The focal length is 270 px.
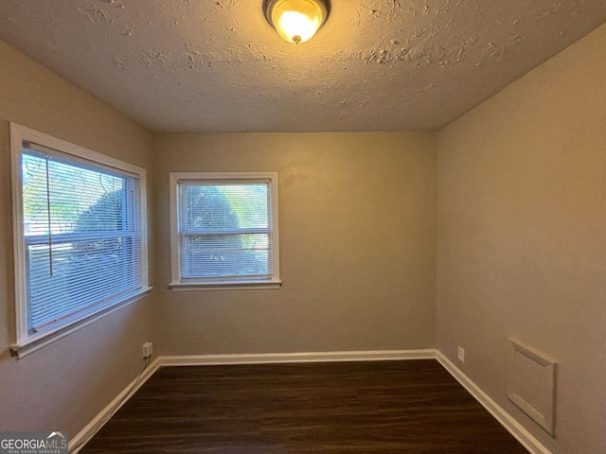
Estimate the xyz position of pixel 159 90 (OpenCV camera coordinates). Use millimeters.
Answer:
(-983, -937, 1822)

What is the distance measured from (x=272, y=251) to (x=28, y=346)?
1.82 meters

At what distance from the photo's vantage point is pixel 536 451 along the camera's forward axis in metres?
1.66

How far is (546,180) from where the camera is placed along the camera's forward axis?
1.56 meters

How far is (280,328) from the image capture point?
280 centimetres

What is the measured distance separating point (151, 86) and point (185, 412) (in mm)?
2408

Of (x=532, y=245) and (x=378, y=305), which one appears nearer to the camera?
(x=532, y=245)

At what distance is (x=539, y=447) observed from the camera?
1646 mm

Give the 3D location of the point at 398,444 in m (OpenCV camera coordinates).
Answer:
(0.63, 1.45, 1.77)

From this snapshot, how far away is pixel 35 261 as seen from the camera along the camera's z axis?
1.49 metres

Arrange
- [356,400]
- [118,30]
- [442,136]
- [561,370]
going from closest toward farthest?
[118,30] → [561,370] → [356,400] → [442,136]

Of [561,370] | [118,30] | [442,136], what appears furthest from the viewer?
[442,136]

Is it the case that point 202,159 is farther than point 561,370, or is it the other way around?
point 202,159

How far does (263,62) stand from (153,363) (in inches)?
113

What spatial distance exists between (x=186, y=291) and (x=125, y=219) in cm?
91

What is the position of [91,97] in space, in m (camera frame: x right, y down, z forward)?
(-1.52, -0.93, 1.91)

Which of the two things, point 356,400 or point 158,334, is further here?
point 158,334

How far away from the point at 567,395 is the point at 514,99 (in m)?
1.81

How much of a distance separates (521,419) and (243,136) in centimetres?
317

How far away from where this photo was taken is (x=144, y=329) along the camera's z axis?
8.37 feet

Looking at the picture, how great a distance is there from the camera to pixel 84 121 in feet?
6.06

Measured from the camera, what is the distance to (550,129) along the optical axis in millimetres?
1534

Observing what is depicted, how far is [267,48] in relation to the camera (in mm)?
1394
